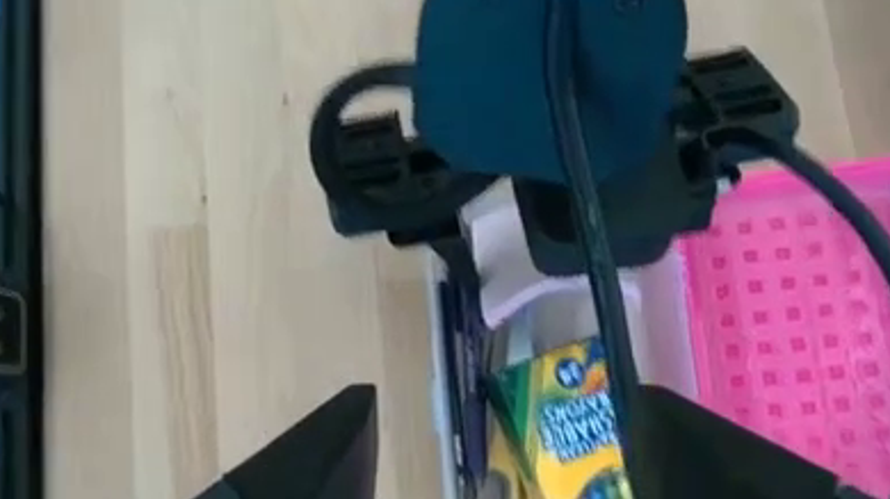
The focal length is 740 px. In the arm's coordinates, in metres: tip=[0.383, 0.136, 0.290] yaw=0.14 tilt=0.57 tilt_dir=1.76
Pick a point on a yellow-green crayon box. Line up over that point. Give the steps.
Yellow-green crayon box: at (555, 406)
Going straight down, the gripper lands at: (470, 439)
Offset right in the image ≈ 0.043 m
Offset up in the image ≈ 0.015 m
Image right, in the arm's axes = (cos(yaw), sin(yaw)) = (cos(0.14), sin(0.14)) = (0.990, 0.140)
Image up, in the arm's axes = (-sin(yaw), cos(yaw)) = (-0.140, 0.990)
Move = offset right · image right + offset up · image up = 0.043 · (0.990, 0.140) + 0.015 · (-0.140, 0.990) = (0.040, 0.021) m
Goal = tip + move = (0.383, 0.136) + (0.040, 0.021) = (0.423, 0.157) m
Length of the move = √(0.040² + 0.021²) = 0.045 m
Lined up before moving (within 0.02 m)? 0.045 ≥ 0.02, so no
